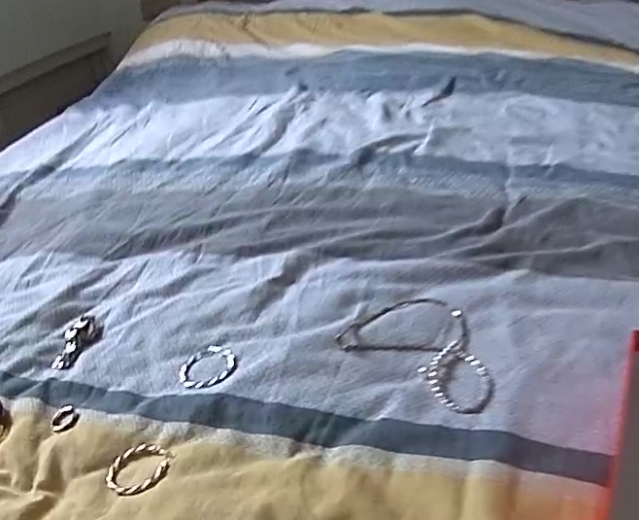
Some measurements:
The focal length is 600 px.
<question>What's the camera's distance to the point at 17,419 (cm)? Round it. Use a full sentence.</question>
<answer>The point at 17,419 has a depth from the camera of 38 cm.</answer>
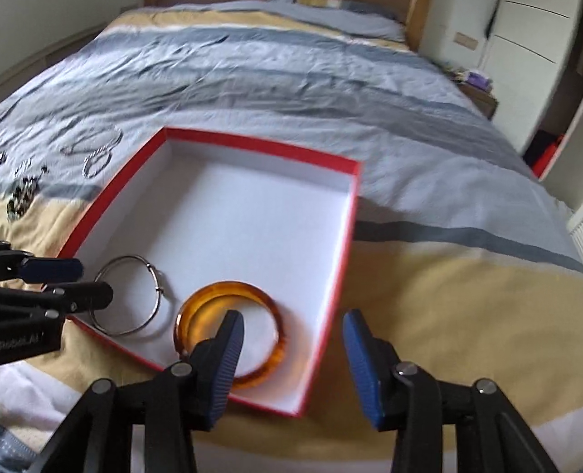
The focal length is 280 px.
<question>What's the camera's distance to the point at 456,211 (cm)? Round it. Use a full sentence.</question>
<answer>The point at 456,211 has a depth from the camera of 26 cm.</answer>
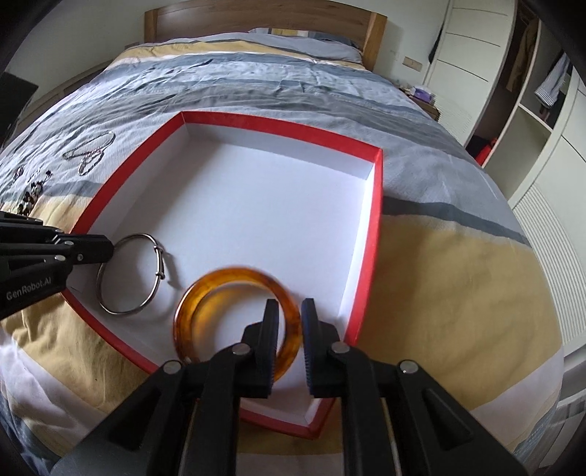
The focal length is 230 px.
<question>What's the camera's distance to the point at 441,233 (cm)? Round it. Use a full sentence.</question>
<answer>The point at 441,233 has a depth from the camera of 18 cm.</answer>
